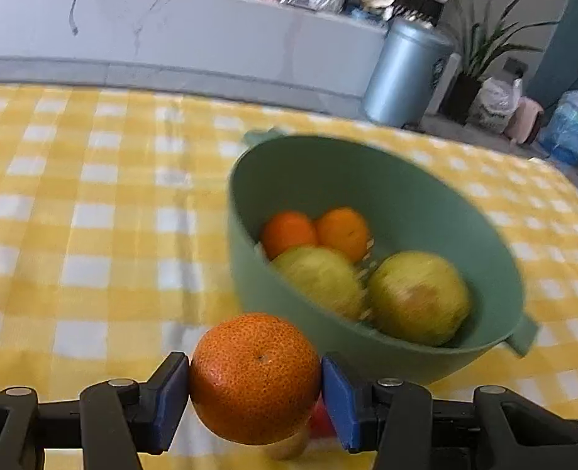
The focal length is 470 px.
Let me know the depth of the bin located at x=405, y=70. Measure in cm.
It's roughly 158.7 cm from the lens.
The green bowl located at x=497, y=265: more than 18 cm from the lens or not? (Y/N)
Y.
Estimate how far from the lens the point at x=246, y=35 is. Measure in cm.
It's 157.5 cm away.
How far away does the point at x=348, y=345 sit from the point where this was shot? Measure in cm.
About 21.0 cm from the camera.
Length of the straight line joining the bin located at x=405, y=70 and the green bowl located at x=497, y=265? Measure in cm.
~145.2 cm
